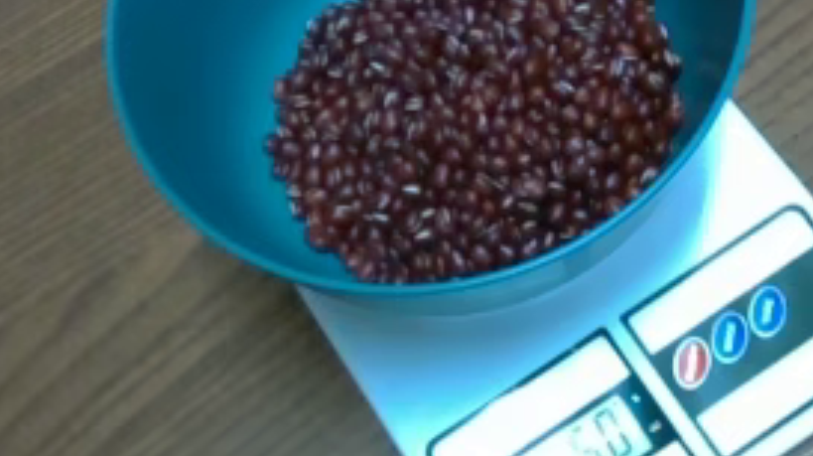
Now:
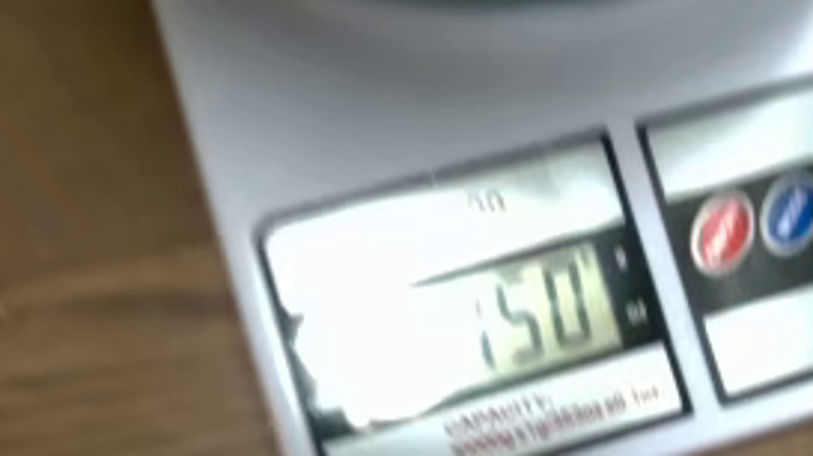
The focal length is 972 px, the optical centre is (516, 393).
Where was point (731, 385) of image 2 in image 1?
[725, 451]
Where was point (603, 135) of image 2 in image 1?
[603, 331]
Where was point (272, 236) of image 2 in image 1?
[435, 450]
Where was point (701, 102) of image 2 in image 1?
[654, 293]
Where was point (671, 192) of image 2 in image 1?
[653, 349]
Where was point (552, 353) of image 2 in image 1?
out of view
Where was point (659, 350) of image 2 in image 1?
[675, 443]
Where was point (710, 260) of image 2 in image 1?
[689, 381]
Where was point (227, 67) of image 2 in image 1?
[382, 362]
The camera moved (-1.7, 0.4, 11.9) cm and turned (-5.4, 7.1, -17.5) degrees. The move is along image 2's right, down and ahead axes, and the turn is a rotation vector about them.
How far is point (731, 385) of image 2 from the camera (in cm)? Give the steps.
Same point in image 1: (725, 451)
Lens distortion: small
With the camera's turn undone = (725, 451) rotated by (5.4, -7.1, 17.5) degrees = (590, 401)
Shift in x = 590 − 731 = -141 px
Pixels from centre = 590 − 516 = 74 px
Depth = (focal length × move right − pixels from centre × move ahead) / shift = (972 × (-1.7) − 74 × 11.9) / (-141) = (-1652.4 − 880.6) / (-141) = -2533 / (-141) = 18.0 cm
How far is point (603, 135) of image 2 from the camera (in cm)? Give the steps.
Same point in image 1: (603, 331)
Lens distortion: small
With the camera's turn undone = (603, 331) rotated by (5.4, -7.1, 17.5) degrees = (513, 251)
Shift in y = 251 − 135 = 116 px
Pixels from centre = 251 − 393 = -142 px
Depth = (focal length × move down − pixels from centre × move ahead) / shift = (972 × 0.4 − (-142) × 11.9) / 116 = (388.8 − (-1689.8)) / 116 = 2078.6 / 116 = 17.9 cm
